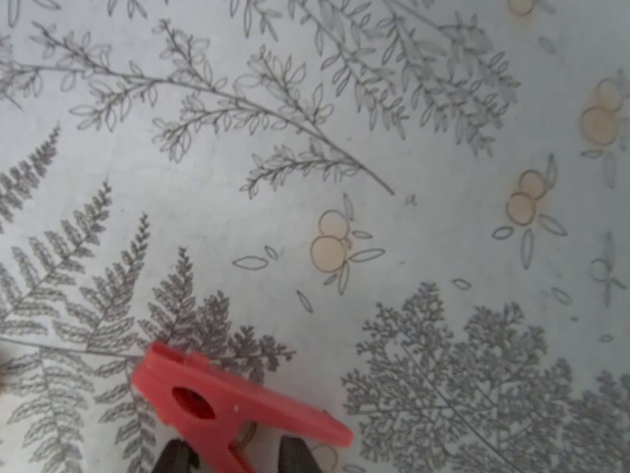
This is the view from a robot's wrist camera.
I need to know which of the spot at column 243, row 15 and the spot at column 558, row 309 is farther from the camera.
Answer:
the spot at column 558, row 309
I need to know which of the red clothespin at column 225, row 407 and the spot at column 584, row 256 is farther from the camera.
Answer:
the spot at column 584, row 256
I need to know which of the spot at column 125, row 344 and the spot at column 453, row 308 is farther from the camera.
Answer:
the spot at column 453, row 308
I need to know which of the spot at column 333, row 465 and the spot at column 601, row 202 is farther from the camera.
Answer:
the spot at column 601, row 202
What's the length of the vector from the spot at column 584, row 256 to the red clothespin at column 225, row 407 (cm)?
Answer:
11.7 cm
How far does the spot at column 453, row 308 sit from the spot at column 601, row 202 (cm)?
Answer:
5.9 cm
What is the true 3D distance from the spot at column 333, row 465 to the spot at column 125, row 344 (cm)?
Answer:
6.5 cm
